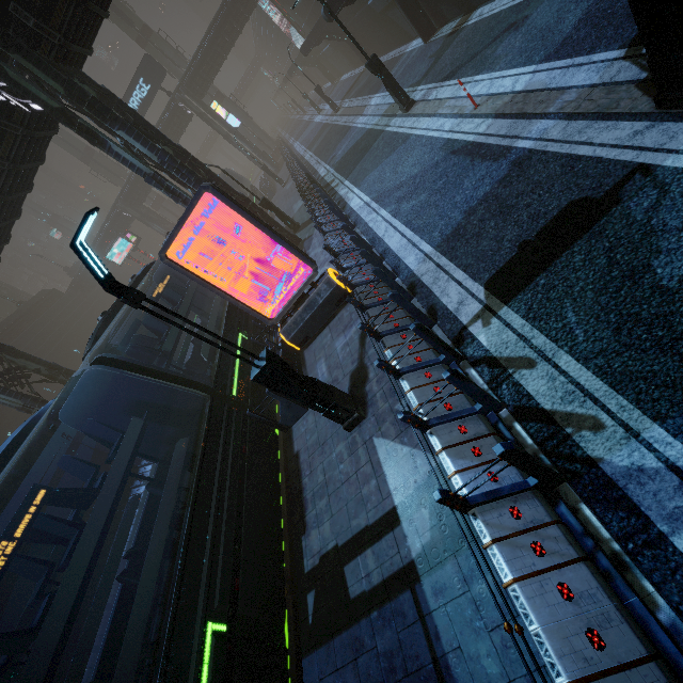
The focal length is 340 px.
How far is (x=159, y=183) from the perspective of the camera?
12.8 metres

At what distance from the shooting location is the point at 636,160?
5.28 m

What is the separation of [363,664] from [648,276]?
639cm

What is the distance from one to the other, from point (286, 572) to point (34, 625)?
4825mm

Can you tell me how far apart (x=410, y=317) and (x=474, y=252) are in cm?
188

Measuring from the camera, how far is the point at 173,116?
35.2m

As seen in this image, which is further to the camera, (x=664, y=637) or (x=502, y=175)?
(x=502, y=175)

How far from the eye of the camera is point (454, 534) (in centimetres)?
462

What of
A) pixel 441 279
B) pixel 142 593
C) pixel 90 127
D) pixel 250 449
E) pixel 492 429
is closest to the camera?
pixel 492 429

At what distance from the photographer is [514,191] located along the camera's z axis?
278 inches

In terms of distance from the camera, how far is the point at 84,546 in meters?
4.98

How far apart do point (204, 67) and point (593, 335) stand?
141ft

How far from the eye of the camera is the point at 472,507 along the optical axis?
3.84 m

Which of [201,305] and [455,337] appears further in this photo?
[201,305]

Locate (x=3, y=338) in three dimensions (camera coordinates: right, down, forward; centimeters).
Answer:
(-3202, -25, 3238)

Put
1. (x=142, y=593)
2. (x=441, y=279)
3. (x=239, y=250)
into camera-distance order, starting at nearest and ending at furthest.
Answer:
1. (x=142, y=593)
2. (x=441, y=279)
3. (x=239, y=250)

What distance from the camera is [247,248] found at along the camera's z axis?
1473 centimetres

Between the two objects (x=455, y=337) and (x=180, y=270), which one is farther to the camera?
(x=180, y=270)

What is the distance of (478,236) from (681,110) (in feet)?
10.8

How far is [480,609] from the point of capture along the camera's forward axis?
13.0 feet

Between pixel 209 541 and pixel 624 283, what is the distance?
24.8 feet

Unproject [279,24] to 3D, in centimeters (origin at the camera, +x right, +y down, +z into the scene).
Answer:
(-763, -3879, 4172)

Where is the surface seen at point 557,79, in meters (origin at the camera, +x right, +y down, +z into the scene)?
(4.96, -6.01, 7.84)
